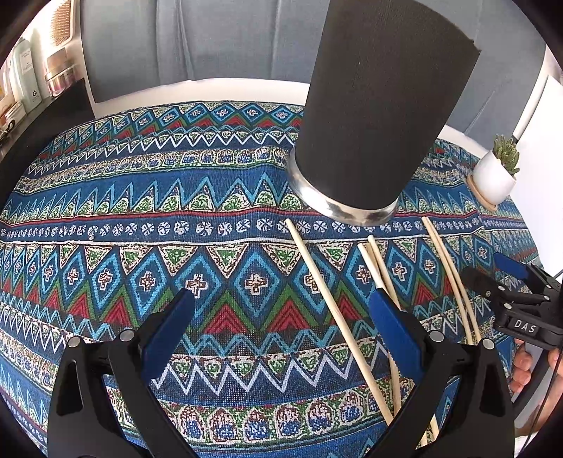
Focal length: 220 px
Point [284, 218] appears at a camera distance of 16.1 cm.
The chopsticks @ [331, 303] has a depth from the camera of 12.5 cm.
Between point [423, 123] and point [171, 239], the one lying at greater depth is point [171, 239].
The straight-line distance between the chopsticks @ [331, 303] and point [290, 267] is 3.5 cm.
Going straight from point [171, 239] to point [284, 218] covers 8.3 cm.
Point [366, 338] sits 11.8 cm from the camera.
